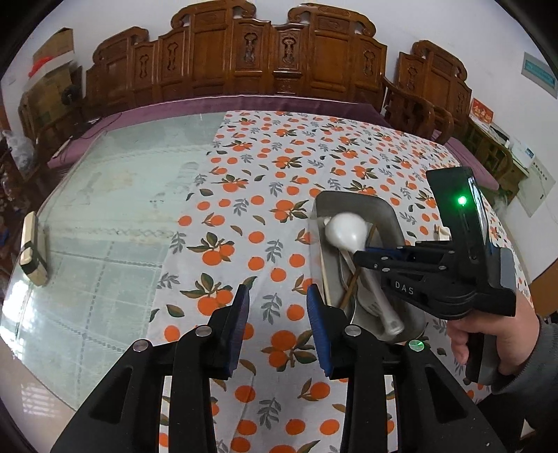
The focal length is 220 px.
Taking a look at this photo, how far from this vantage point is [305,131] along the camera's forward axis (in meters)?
0.51

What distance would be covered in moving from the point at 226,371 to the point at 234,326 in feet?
0.08

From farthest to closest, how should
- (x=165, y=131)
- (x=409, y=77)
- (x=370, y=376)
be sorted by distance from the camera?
(x=409, y=77)
(x=165, y=131)
(x=370, y=376)

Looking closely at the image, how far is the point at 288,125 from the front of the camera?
1.738ft

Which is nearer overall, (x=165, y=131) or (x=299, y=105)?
(x=165, y=131)

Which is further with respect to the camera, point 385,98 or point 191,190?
point 385,98

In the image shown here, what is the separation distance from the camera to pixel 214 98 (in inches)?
38.48

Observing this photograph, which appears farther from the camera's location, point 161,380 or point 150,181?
point 150,181

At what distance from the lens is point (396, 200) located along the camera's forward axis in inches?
14.82

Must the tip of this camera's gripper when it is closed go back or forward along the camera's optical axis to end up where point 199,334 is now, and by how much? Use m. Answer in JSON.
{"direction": "back", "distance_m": 0.054}

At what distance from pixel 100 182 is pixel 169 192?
239 millimetres

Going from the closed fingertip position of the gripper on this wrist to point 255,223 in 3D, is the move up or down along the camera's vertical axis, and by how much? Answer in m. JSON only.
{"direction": "up", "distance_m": 0.055}

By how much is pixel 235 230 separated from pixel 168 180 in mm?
200

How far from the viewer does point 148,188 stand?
0.36 meters

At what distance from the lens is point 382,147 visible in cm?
50.9

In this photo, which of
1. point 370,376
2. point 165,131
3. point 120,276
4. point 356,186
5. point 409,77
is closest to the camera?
point 370,376

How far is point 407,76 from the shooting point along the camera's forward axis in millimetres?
902

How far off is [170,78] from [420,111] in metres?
1.39

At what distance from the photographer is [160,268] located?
10.49 inches

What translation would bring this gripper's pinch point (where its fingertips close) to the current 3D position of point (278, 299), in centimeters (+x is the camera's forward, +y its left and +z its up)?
(12.2, -0.1, -4.1)

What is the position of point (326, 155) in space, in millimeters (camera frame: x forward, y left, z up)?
(449, -108, 184)

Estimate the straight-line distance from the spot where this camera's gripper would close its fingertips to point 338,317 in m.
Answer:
0.05

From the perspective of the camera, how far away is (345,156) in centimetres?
45.4

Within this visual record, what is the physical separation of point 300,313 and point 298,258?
77 mm

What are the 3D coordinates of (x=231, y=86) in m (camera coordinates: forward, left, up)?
(1.007, 0.274, 0.884)

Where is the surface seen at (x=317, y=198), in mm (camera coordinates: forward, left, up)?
(288, -54, 53)

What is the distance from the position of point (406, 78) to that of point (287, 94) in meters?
0.81
